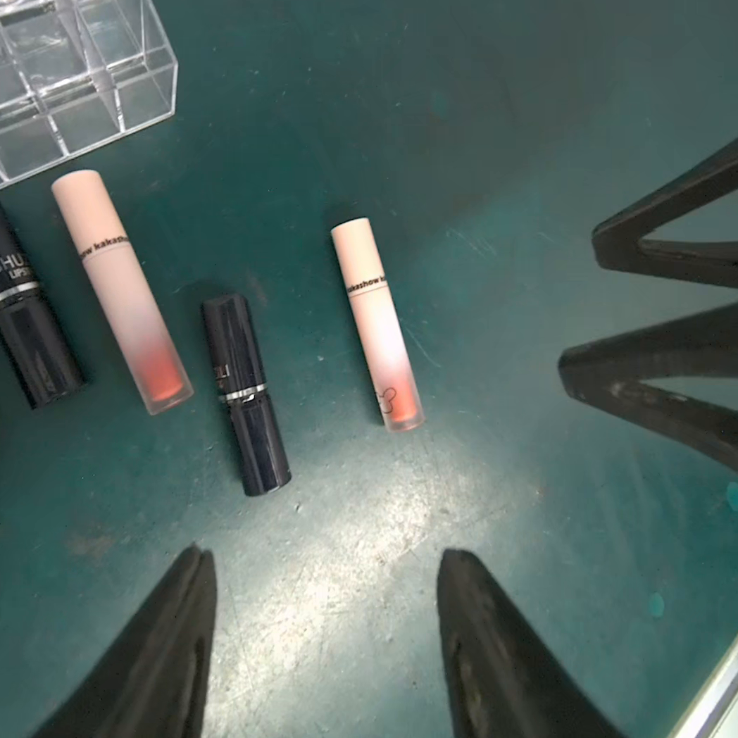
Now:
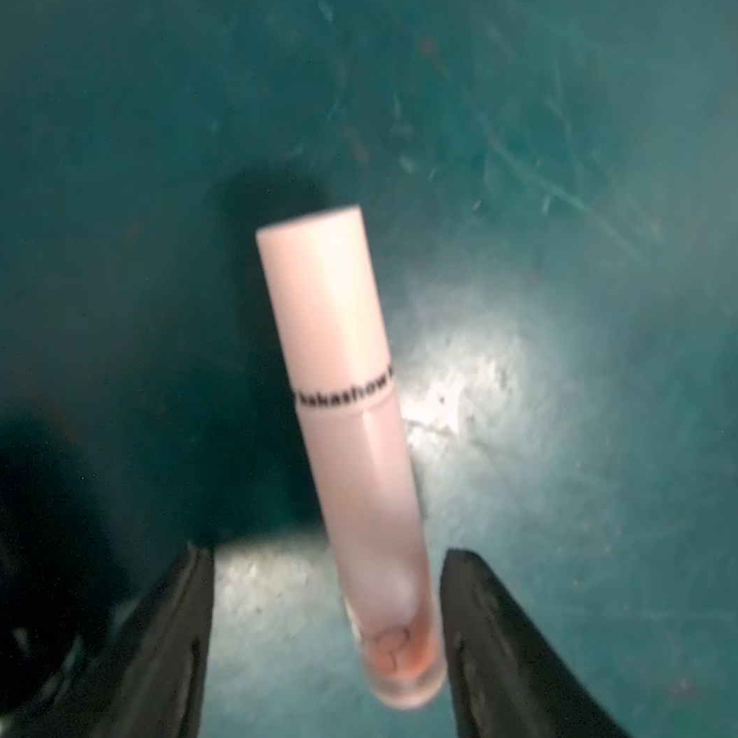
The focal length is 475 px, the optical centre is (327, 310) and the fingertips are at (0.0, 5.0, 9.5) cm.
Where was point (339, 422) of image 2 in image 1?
[362, 295]
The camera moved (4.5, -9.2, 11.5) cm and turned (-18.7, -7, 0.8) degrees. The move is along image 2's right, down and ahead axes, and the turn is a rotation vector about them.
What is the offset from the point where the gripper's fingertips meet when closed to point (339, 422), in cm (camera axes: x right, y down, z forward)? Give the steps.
Same point in image 1: (362, 295)
Lens distortion: small
Corrected for the turn = (362, 295) rotated by (18.7, 7, -0.8) degrees = (425, 129)
Shift in y = 129 - 422 = -293 px
Pixels from centre = 129 - 310 = -181 px
Depth = (focal length × move down - pixels from centre × move ahead) / shift = (475 × (-9.2) - (-181) × 11.5) / (-293) = (-4370 - (-2081.5)) / (-293) = -2288.5 / (-293) = 7.8 cm
Right of the camera = (x - centre x) × depth / focal length = (339 - 327) × 7.8 / 475 = 0.2 cm
Down from the camera = (y - centre y) × depth / focal length = (422 - 310) × 7.8 / 475 = 1.8 cm
Offset = (right, down, depth) - fingertips = (0.2, 1.8, 7.8) - (0.0, 5.0, 9.5) = (0.2, -3.2, -1.7) cm
Between the fingers? no
